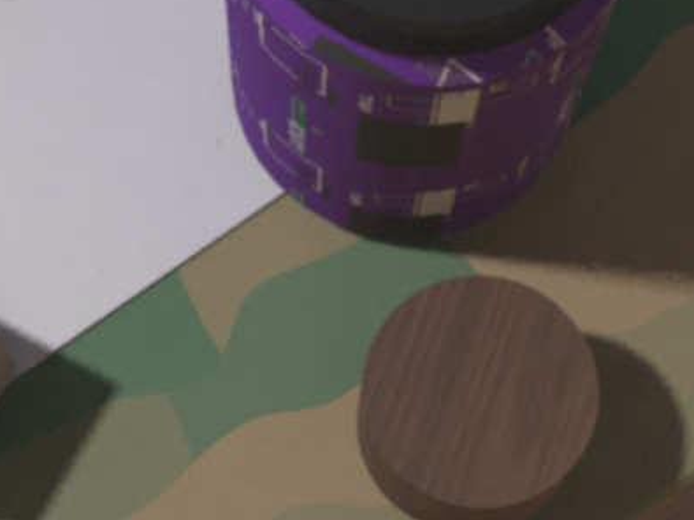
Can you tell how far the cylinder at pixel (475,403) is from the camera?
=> The depth is 49.7cm.
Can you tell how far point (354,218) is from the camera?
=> The depth is 53.1cm.
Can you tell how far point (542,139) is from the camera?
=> The depth is 50.2cm.
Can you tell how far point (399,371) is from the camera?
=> The depth is 49.8cm.
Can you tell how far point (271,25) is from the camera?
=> The depth is 44.1cm.
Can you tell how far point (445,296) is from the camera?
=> The depth is 50.3cm.
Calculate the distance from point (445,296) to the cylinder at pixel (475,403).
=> Somewhere around 2.6cm.
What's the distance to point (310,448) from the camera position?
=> That's 53.3cm.
